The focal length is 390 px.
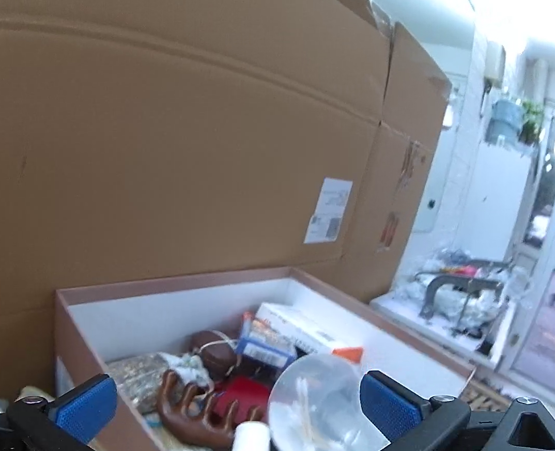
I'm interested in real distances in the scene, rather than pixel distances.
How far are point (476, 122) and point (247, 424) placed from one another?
123.0 cm

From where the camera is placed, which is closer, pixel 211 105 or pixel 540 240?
pixel 211 105

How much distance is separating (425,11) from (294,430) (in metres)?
2.136

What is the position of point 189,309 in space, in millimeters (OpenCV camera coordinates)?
(-90, 86, 386)

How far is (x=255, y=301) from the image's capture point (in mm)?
456

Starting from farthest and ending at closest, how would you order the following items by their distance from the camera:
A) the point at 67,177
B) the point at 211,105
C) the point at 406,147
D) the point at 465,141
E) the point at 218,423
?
1. the point at 465,141
2. the point at 406,147
3. the point at 211,105
4. the point at 218,423
5. the point at 67,177

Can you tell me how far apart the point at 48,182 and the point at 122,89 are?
0.291 ft

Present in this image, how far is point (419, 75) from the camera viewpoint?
0.621m

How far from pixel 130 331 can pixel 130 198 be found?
0.424 ft

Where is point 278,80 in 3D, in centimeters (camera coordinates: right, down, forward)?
(0.4, -15.0, 38.0)

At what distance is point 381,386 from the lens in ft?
0.394

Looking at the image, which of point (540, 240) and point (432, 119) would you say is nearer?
point (432, 119)

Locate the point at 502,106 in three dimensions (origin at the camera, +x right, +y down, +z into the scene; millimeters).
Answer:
(851, -478, 1242)

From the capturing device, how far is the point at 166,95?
0.295m

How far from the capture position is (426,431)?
7.4 cm

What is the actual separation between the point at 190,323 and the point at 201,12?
0.307m

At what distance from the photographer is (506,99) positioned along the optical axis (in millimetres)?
1234

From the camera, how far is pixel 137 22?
0.253m

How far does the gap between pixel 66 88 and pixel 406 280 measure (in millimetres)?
837

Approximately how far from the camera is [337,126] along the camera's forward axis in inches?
18.83

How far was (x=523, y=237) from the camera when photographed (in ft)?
6.705

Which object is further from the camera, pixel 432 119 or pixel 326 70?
pixel 432 119

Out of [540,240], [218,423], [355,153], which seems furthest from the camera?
[540,240]
